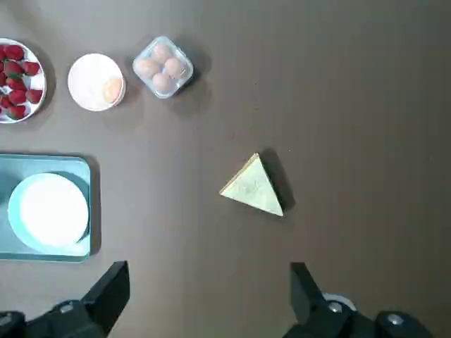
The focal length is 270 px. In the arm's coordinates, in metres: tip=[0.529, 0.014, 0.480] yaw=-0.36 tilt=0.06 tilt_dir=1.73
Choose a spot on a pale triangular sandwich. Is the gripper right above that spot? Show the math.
Pale triangular sandwich: at (251, 188)
Where the gripper would land: (229, 181)
Offset right in the picture ≈ 0.046 m
Offset up in the picture ≈ -0.012 m
Picture right, in the arm's axes = (cos(yaw), sin(yaw)) = (cos(-0.36), sin(-0.36)) = (0.936, -0.352)
Picture up, in the arm's axes = (-sin(yaw), cos(yaw)) = (0.352, 0.936)
Move = offset right × picture right + offset up × picture up = 0.046 × (0.936, -0.352) + (-0.012) × (0.352, 0.936) = (0.039, -0.027) m
Goal = tip + move = (0.529, 0.014) + (0.039, -0.027) = (0.568, -0.013) m
Distance to move = √(0.039² + (-0.027)²) = 0.047 m
Lined up (within 0.02 m)? 0.047 ≥ 0.02, so no
